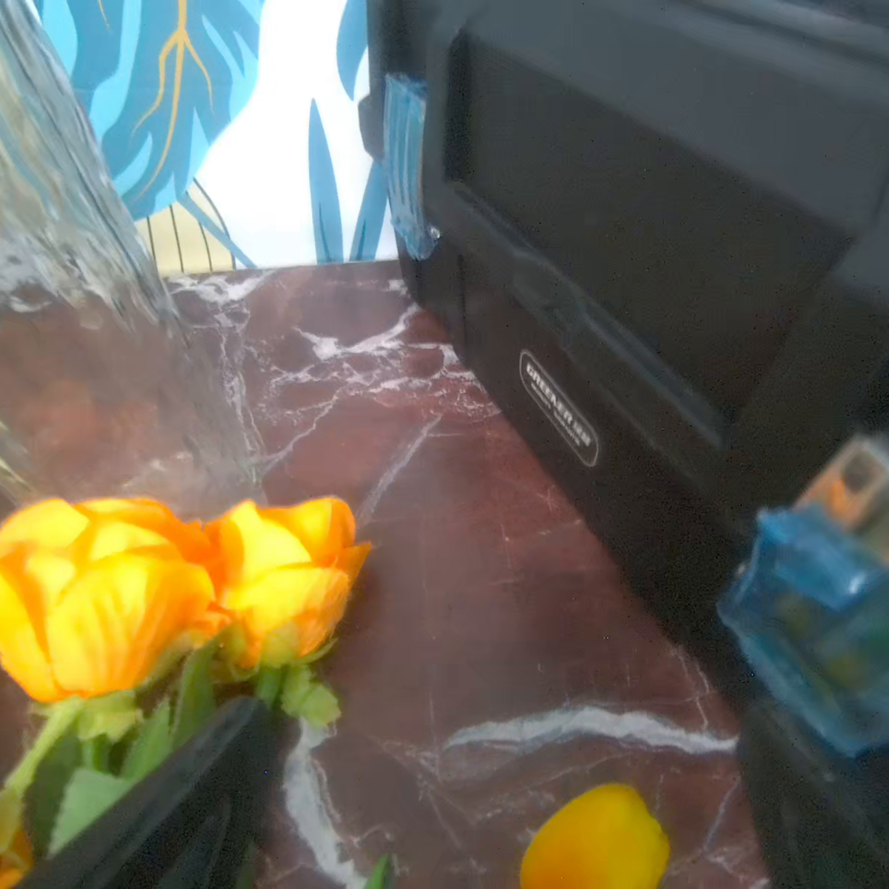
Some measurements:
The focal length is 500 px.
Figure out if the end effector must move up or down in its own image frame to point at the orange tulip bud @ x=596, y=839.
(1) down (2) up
1
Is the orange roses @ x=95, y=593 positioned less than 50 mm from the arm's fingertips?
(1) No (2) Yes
1
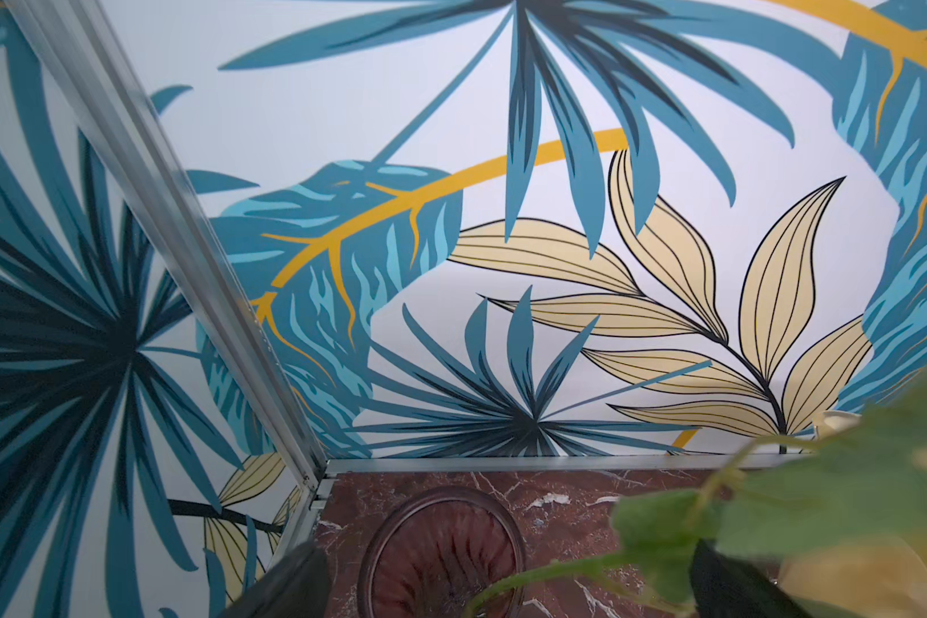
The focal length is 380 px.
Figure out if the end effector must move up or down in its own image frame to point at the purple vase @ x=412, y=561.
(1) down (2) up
1
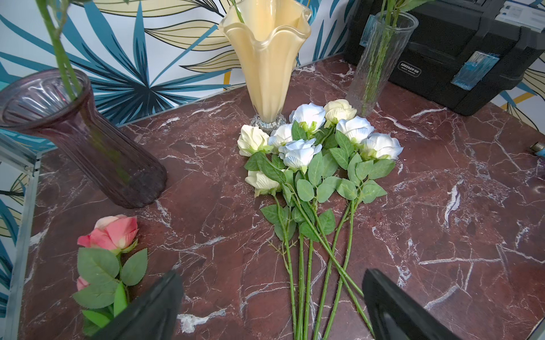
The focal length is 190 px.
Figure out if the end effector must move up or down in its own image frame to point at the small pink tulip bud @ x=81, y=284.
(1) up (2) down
2
